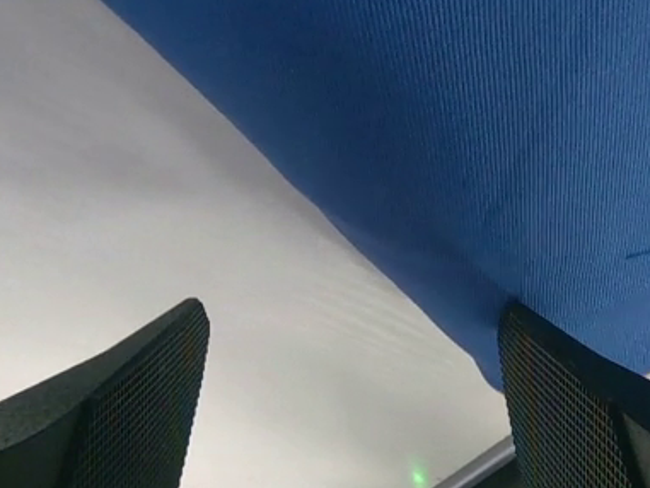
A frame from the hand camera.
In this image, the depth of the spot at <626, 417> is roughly 0.083 metres.
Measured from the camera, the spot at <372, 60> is 0.118 metres away.
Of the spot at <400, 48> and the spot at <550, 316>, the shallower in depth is the spot at <400, 48>.
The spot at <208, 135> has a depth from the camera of 0.164 metres.
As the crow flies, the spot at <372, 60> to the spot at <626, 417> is 0.072 metres.
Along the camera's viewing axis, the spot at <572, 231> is 0.142 metres out.
